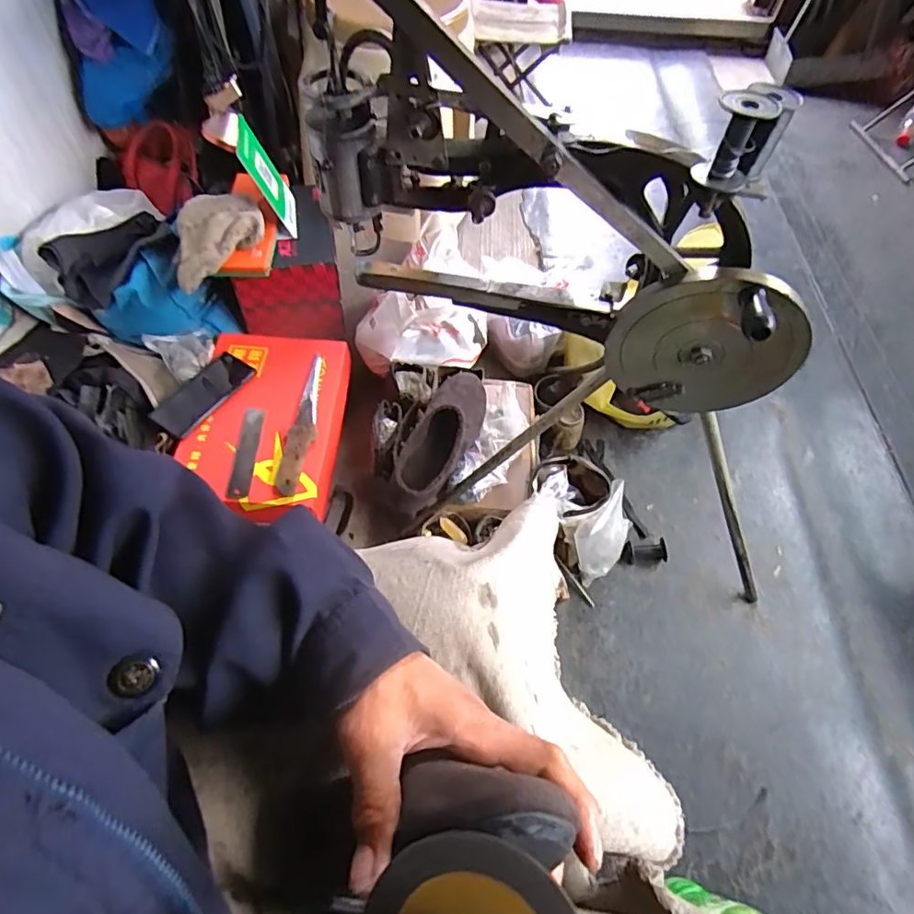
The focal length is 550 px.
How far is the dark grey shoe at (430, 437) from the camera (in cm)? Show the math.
Opposite edges: (482, 381), (393, 504)
Real size parallel to the image plane ≈ 22.1 cm
Apparent size = √((482 - 393)² + (504 - 381)²) = 152 px
Distance from the camera = focal length · real size / apparent size = 550 · 22.1 / 152 = 80.0 cm
